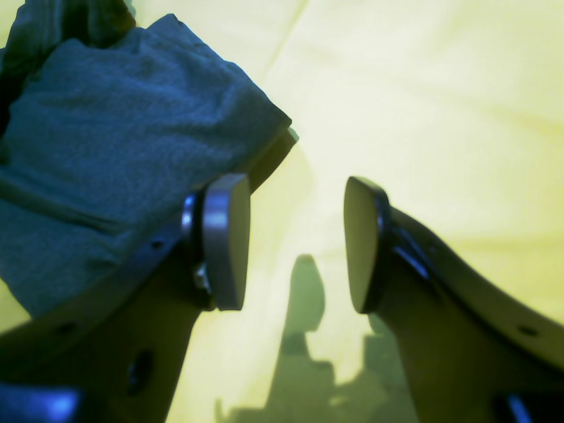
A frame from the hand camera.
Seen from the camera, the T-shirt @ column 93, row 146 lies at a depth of 20.0 cm.
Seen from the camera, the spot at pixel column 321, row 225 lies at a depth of 21.9 cm.
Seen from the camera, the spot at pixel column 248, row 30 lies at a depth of 25.8 cm.
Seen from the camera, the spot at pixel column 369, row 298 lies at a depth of 9.5 cm.
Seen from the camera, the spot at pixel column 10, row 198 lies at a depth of 20.3 cm.
